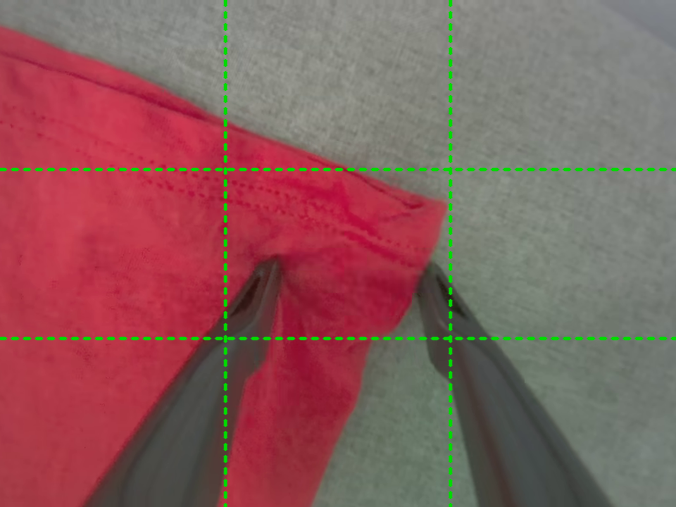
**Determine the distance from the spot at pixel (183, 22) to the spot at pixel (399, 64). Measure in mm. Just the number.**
63

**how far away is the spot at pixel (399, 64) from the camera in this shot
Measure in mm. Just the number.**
98

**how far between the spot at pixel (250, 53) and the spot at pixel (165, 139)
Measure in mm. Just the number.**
35

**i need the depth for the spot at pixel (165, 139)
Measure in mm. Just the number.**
94

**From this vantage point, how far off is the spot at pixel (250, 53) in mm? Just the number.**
98

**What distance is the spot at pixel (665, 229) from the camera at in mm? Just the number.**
102

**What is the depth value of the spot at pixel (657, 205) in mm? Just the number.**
101

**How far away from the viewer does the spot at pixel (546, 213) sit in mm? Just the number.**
103

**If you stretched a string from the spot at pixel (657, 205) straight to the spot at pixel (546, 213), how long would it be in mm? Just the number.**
35

